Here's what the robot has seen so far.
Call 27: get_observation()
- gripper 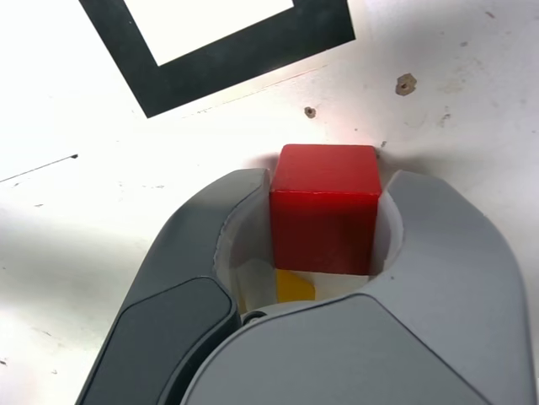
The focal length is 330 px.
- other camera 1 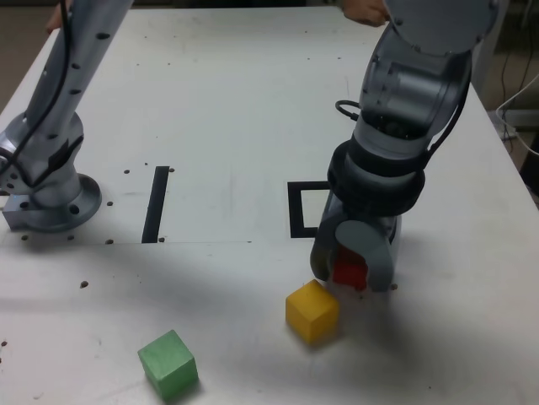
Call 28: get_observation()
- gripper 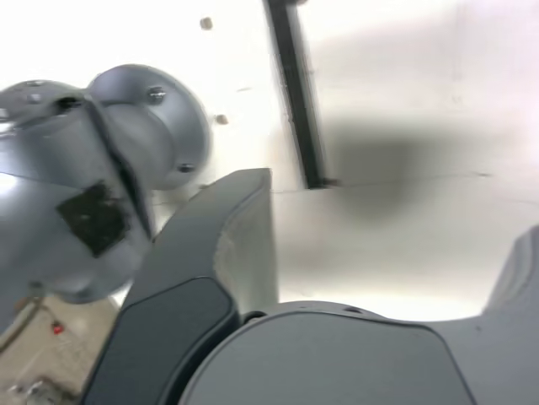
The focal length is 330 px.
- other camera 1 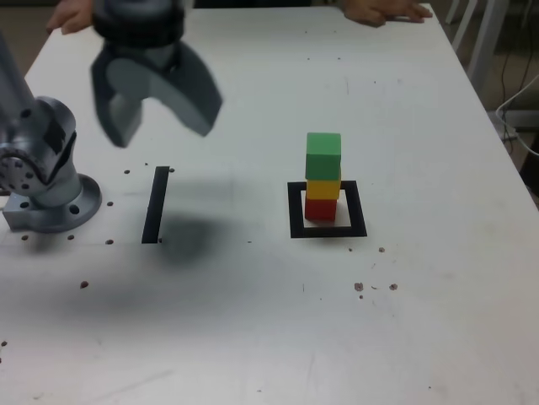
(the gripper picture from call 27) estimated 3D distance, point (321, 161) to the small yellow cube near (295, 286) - 88 millimeters.
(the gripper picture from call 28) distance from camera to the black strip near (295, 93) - 235 millimeters.
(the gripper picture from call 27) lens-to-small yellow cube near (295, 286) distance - 191 millimeters.
